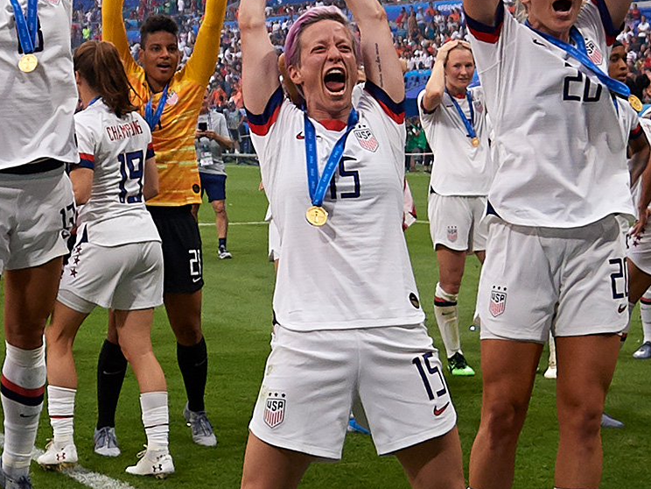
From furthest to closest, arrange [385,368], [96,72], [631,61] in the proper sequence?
[631,61] > [96,72] > [385,368]

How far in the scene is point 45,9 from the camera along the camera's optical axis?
513 centimetres

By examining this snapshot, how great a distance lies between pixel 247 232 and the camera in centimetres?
2130

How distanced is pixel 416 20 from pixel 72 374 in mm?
41407

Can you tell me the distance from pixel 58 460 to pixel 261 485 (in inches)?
131

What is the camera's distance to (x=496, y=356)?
14.9 ft

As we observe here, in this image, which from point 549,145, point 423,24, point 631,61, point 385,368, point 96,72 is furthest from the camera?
point 423,24

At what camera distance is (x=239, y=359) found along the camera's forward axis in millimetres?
10272

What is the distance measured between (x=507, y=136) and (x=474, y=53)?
1.07ft

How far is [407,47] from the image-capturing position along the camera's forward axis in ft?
148

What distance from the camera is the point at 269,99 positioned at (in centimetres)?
398

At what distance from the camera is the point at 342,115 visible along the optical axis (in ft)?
12.9

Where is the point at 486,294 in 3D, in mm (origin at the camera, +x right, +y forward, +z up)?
(584, 4587, -183)

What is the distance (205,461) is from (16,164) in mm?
2633

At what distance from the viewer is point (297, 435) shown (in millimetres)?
3746

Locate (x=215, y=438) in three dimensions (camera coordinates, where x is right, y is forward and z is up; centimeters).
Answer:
(-64, 753, -114)

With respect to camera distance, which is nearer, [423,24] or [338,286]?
[338,286]

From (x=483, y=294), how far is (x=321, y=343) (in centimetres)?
107

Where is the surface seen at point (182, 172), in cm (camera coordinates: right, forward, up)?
(-82, 730, 41)

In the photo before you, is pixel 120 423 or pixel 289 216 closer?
pixel 289 216

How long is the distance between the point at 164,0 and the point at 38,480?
57465 mm

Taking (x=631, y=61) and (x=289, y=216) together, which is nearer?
(x=289, y=216)

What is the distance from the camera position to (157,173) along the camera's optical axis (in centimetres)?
721
